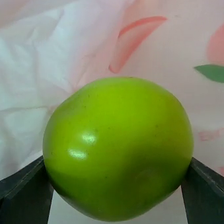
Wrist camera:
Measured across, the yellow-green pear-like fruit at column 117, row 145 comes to 0.074 m.
